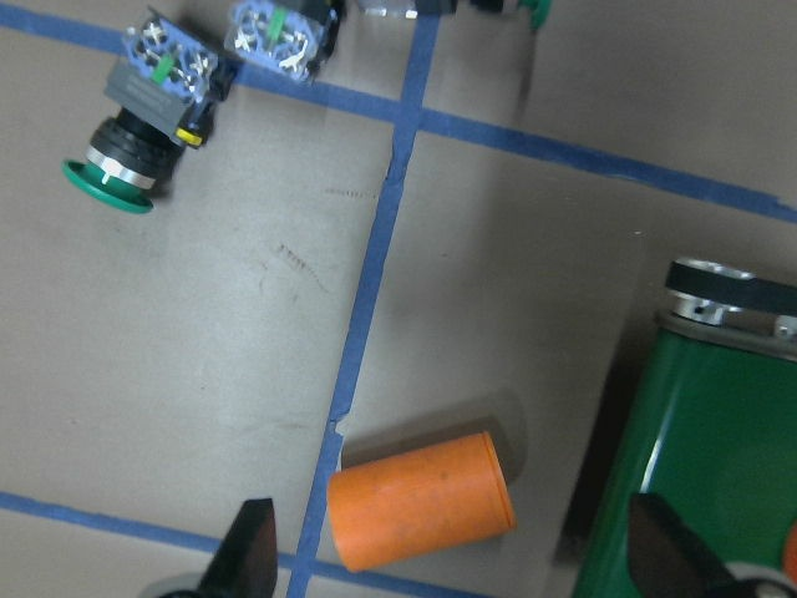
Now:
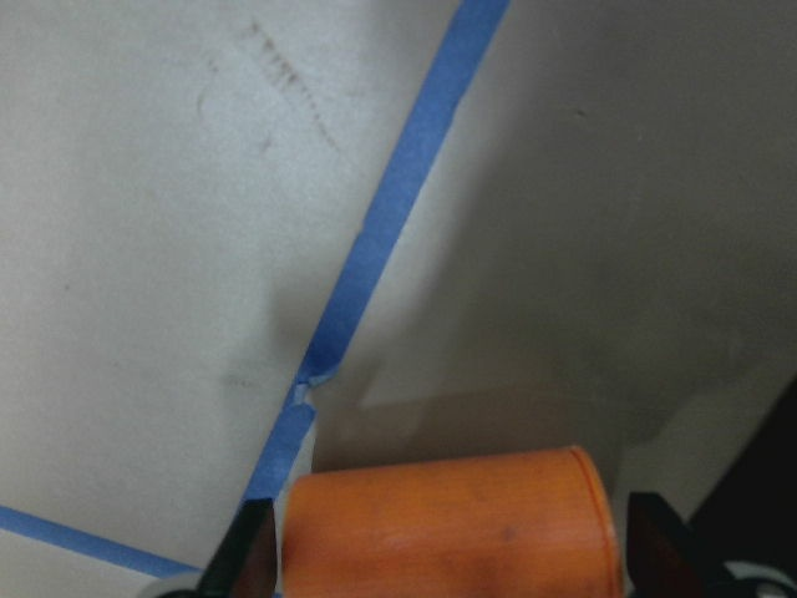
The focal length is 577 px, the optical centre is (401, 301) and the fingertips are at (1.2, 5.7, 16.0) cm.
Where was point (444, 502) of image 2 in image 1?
[410, 466]
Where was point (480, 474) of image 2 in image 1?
[429, 449]
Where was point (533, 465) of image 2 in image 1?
[458, 441]
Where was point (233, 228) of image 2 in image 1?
[284, 342]
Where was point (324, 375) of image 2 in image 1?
[344, 414]
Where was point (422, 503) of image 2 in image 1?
[399, 469]
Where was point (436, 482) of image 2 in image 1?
[406, 458]
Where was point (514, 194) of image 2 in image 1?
[422, 299]
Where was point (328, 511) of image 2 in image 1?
[348, 484]
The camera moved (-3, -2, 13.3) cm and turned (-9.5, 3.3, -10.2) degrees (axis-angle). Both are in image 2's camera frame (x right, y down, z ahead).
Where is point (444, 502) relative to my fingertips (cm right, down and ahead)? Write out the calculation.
In image 1: (410, 466)
Lens distortion: small
With the camera's turn undone = (410, 466) rotated by (9.5, -3.3, 10.2) degrees = (357, 363)
Disparity in y = 363 - 502 = -139 px
Pixels from centre = 363 - 301 = 62 px
Depth = (focal length * move down - pixels from centre * move ahead) / disparity = (577 * (-2) - 62 * 13.3) / (-139) = (-1154 - 824.6) / (-139) = -1978.6 / (-139) = 14.2 cm
Right of the camera = (x - centre x) * depth / focal length = (444 - 401) * 14.2 / 577 = 1.1 cm
Down from the camera = (y - centre y) * depth / focal length = (502 - 301) * 14.2 / 577 = 4.9 cm
From the fingertips = (right, down, depth) - fingertips = (1.1, 4.9, 14.2) - (1.2, 5.7, 16.0) = (-0.1, -0.8, -1.8) cm
Between the fingers? maybe
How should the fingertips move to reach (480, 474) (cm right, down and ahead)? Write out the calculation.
In image 1: (429, 449)
Lens distortion: small
With the camera's turn undone = (429, 449) rotated by (9.5, -3.3, 10.2) degrees = (378, 350)
Disparity in y = 350 - 474 = -124 px
Pixels from centre = 350 - 301 = 49 px
Depth = (focal length * move down - pixels from centre * move ahead) / disparity = (577 * (-2) - 49 * 13.3) / (-124) = (-1154 - 651.7) / (-124) = -1805.7 / (-124) = 14.6 cm
Right of the camera = (x - centre x) * depth / focal length = (480 - 401) * 14.6 / 577 = 2.0 cm
Down from the camera = (y - centre y) * depth / focal length = (474 - 301) * 14.6 / 577 = 4.4 cm
From the fingertips = (right, down, depth) - fingertips = (2.0, 4.4, 14.6) - (1.2, 5.7, 16.0) = (0.8, -1.3, -1.4) cm
Between the fingers? maybe
